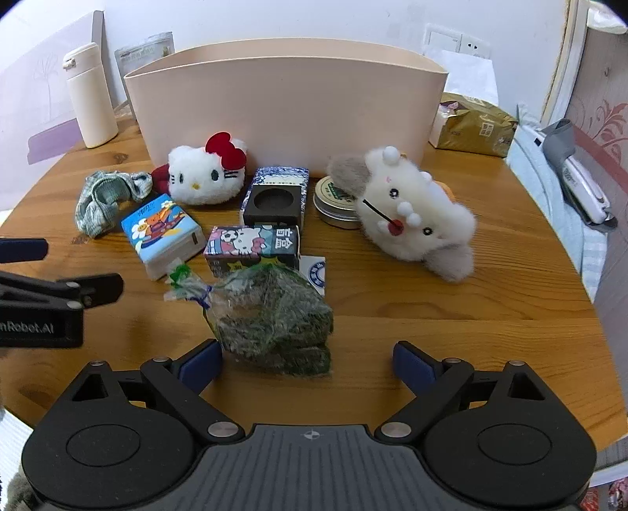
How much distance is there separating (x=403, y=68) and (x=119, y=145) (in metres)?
0.40

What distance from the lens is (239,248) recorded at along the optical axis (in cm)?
15.3

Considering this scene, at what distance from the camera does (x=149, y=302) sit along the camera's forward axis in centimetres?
17.4

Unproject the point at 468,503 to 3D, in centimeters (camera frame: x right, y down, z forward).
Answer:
(2.7, 3.9, 3.4)

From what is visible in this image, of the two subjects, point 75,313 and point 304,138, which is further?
point 304,138

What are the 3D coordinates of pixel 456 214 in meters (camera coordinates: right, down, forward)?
(0.094, -0.040, 0.171)

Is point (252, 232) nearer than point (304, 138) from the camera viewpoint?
Yes

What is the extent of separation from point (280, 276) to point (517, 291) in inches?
7.09

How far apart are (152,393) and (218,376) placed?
75 millimetres

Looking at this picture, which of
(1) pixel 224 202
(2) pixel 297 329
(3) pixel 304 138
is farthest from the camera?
(1) pixel 224 202

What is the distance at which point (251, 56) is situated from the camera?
30.7 centimetres

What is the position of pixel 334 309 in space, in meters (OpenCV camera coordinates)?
(0.014, 0.020, 0.176)

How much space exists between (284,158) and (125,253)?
0.15m

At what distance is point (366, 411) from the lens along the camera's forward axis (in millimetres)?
137

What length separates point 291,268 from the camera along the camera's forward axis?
0.506 feet

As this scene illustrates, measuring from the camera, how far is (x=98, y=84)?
0.28 meters

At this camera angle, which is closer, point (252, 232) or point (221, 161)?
point (252, 232)

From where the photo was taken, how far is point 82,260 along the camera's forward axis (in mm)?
196

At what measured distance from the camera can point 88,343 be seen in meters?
0.15

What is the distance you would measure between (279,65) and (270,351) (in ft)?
0.60

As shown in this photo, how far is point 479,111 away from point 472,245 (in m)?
0.21

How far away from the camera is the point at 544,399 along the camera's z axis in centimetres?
6.0

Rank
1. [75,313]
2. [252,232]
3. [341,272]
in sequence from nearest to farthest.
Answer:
[75,313], [252,232], [341,272]
